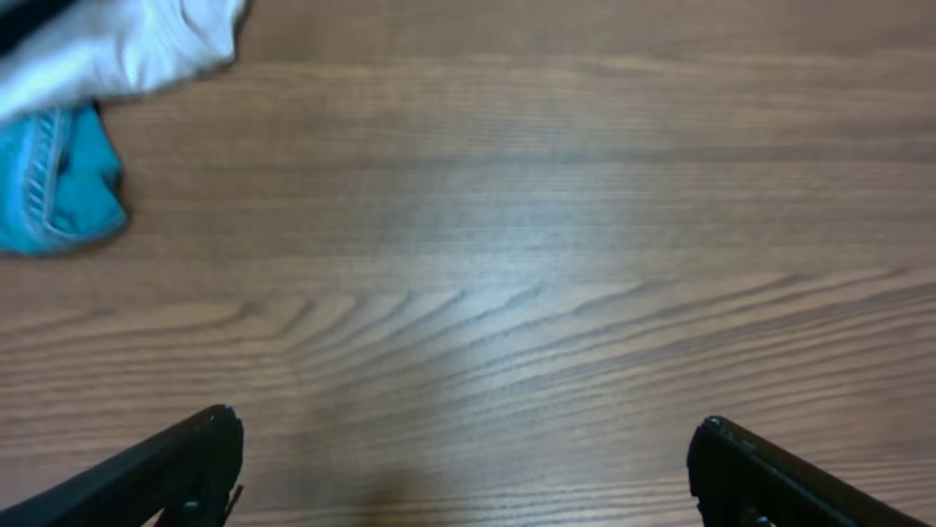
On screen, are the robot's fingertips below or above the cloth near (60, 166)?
Below.

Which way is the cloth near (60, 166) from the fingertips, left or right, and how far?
Left 0.248 m.

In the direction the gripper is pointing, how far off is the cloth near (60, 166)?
~0.211 m.

